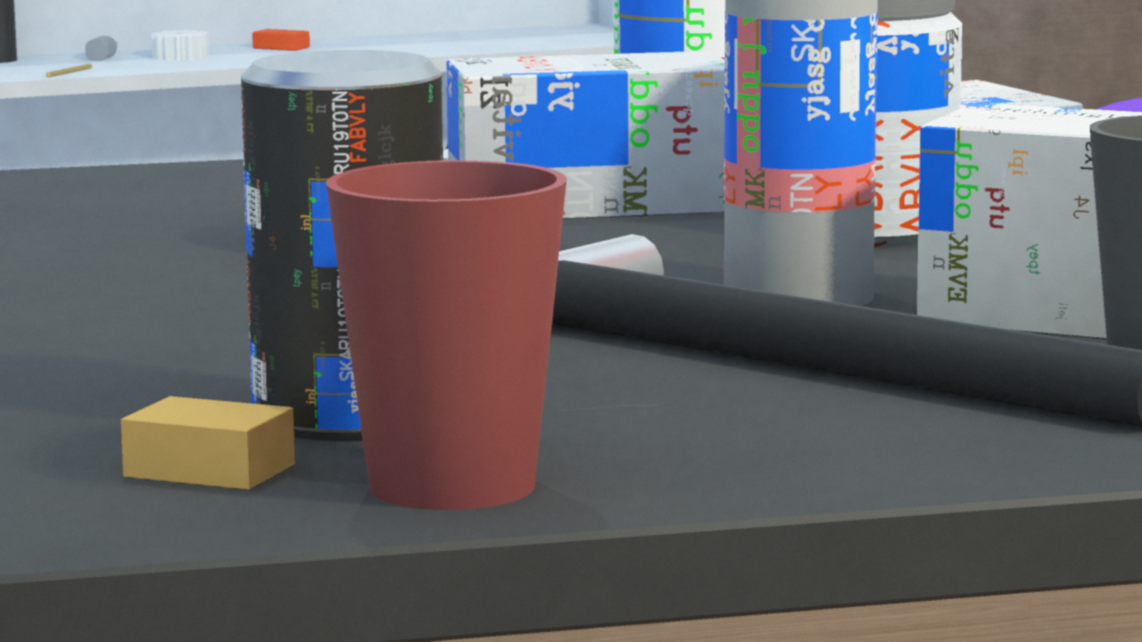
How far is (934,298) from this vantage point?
3.708ft

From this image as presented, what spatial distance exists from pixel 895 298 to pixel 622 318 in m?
0.137

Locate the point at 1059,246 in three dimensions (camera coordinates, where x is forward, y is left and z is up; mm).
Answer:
(1105, -183, 28)

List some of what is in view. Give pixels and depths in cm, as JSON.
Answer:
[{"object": "cup", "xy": [449, 323], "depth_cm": 87.0}, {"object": "block", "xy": [208, 442], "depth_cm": 91.5}]

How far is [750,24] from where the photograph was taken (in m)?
1.140

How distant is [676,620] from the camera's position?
2.878 feet

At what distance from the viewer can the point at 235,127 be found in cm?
289.0

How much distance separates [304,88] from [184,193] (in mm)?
503

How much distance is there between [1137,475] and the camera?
0.920 metres

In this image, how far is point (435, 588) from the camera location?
2.811 feet

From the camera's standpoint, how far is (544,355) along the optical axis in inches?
35.27

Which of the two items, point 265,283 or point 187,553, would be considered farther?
point 265,283

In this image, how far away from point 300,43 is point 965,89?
1.410 meters

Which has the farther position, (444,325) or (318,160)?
(318,160)

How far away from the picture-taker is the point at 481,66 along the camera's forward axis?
53.95 inches

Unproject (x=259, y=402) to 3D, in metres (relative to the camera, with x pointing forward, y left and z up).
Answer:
(0.981, 0.104, -0.027)

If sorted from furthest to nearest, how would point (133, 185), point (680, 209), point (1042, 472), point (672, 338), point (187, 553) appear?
point (133, 185) → point (680, 209) → point (672, 338) → point (1042, 472) → point (187, 553)

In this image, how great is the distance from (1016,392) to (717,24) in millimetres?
500
